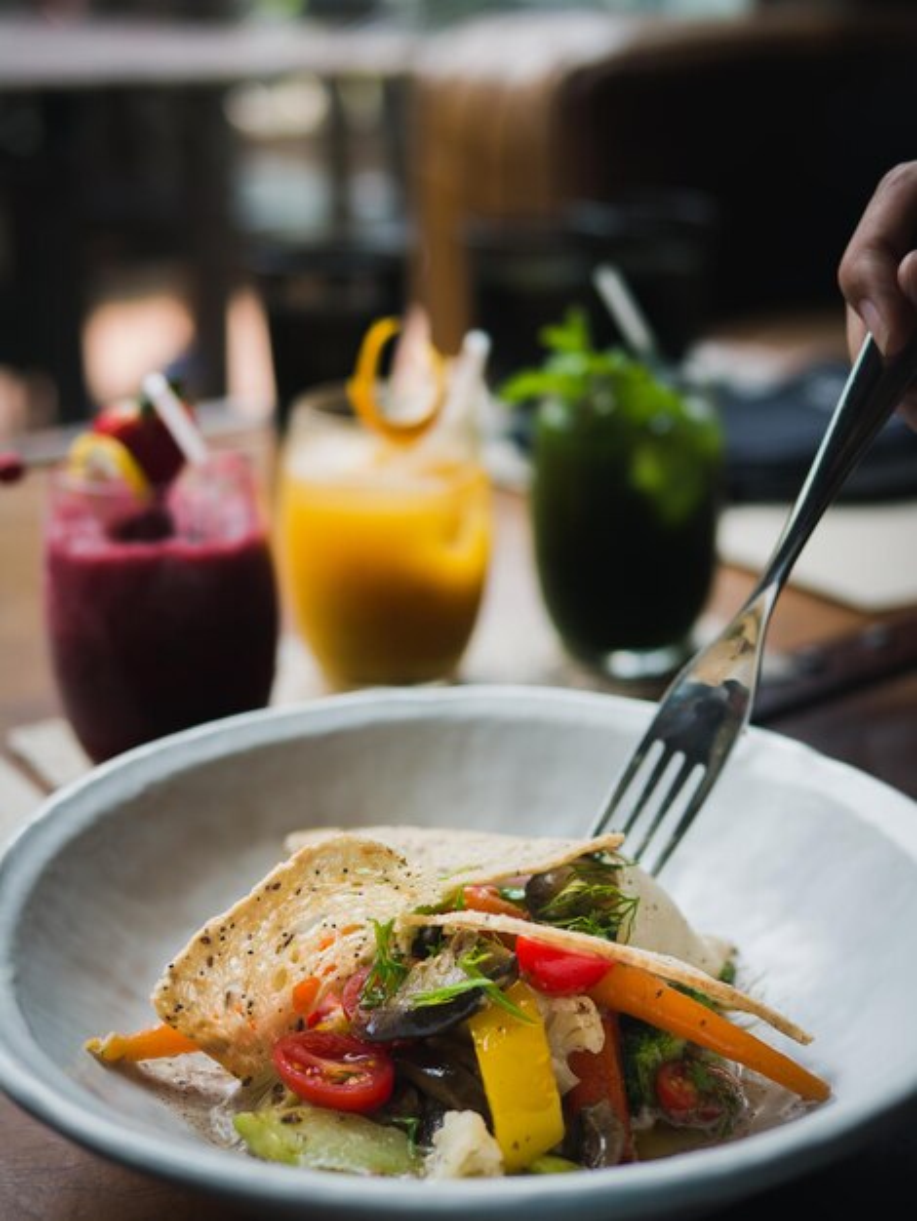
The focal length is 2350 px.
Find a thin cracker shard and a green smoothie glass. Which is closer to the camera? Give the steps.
Thin cracker shard: pixel (615, 954), depth ≈ 56.3 cm
Green smoothie glass: pixel (621, 504), depth ≈ 86.8 cm
Depths: 56.3 < 86.8
Closer: thin cracker shard
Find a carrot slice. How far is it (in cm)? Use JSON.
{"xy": [701, 1026], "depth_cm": 56.8}
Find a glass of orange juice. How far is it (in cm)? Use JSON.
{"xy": [383, 545], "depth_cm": 85.9}
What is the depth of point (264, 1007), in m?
0.58
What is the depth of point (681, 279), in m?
1.19
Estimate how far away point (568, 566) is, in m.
0.88
